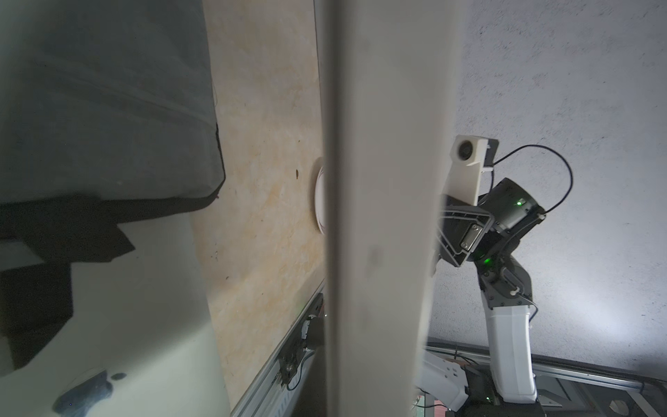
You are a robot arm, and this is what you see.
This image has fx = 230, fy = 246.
Is point (333,349) more than 0.1 meters from where the picture was taken? no
how far point (497,188) from point (333,349) 0.351 meters
What's nearer the camera in this picture, point (131,195) or point (255,33)? point (131,195)
How much deeper does point (497,188) sit in the image than point (433,196)? 0.267 meters
